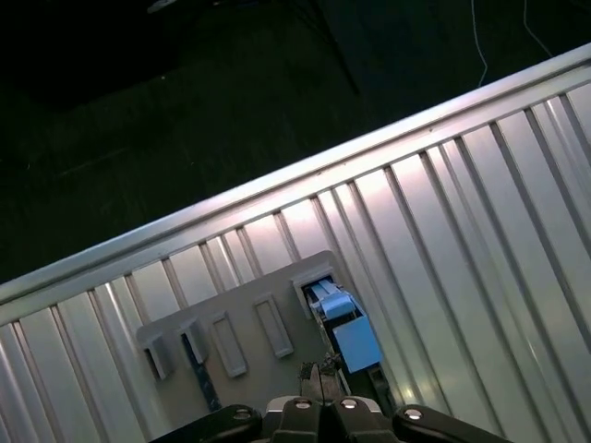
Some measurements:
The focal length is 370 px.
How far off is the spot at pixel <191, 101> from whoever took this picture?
1.184 m
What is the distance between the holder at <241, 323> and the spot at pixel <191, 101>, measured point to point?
1.014 m
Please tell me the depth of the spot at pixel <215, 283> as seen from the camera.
0.359 m
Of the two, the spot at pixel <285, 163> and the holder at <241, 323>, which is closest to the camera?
the holder at <241, 323>
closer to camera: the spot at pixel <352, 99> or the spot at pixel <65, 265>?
the spot at pixel <65, 265>
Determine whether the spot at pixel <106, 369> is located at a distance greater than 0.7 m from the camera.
no
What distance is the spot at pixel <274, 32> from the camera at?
1.200 m
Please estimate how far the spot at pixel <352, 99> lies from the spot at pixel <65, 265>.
1.033 m
